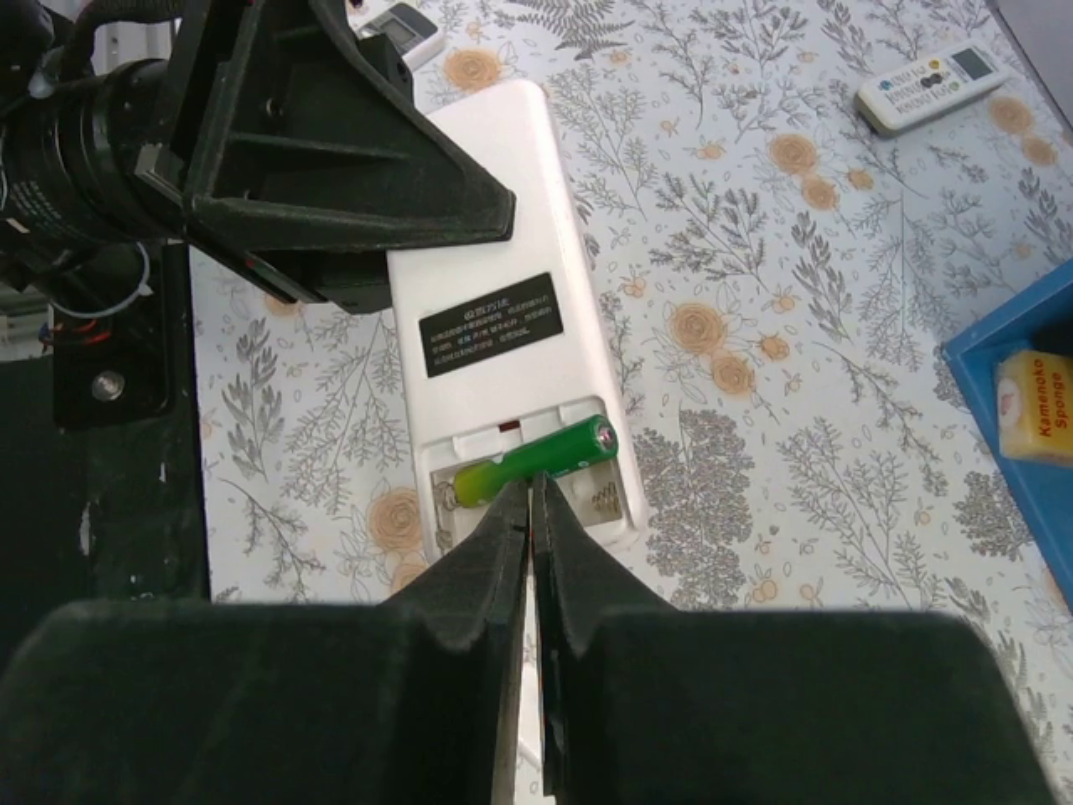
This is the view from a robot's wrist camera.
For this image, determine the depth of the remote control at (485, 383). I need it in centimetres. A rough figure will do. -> 16 centimetres
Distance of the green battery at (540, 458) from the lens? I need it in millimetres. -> 149 millimetres
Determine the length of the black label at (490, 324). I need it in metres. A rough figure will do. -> 0.04 metres
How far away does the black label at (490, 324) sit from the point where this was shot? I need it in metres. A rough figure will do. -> 0.16 metres
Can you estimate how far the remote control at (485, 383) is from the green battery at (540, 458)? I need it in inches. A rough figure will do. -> 1 inch
